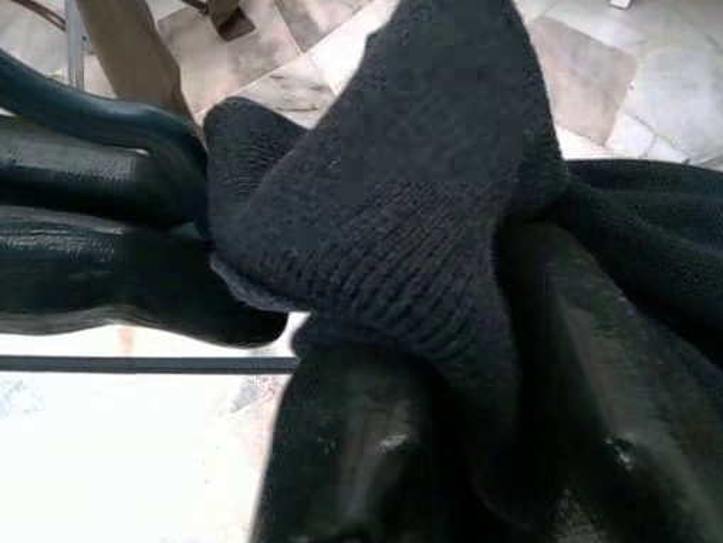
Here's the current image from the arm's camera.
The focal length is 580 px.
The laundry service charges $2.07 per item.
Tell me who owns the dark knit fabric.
The photo can't show who owns the dark knit fabric.
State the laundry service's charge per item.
$2.07 per item
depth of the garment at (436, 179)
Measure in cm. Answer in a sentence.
That's 6.2 centimetres.
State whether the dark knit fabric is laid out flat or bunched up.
The dark knit fabric is bunched up.
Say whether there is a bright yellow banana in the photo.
No, there is no bright yellow banana in view.
